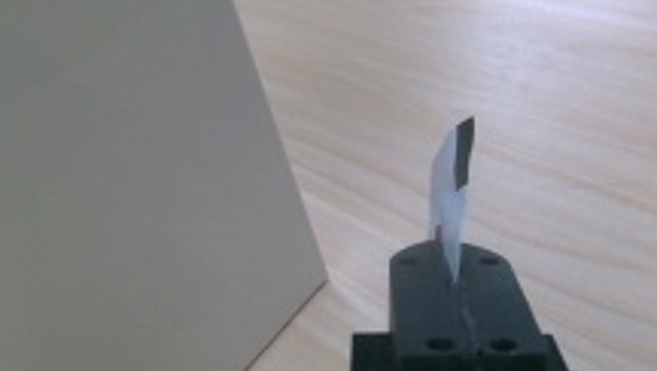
(1) Could you estimate how far point (549, 53) is from the camera? (Unit: millimetres)
Solution: approximately 324 mm
(2) Let me check the distance from point (445, 89) to point (549, 53). (Unit: millimetres)
Solution: approximately 55 mm
(3) Which sits in front relative to the camera, point (387, 162) or point (430, 25)?
Solution: point (387, 162)
(4) Point (165, 165) is how far from the camera? (Unit: millimetres)
Solution: approximately 175 mm
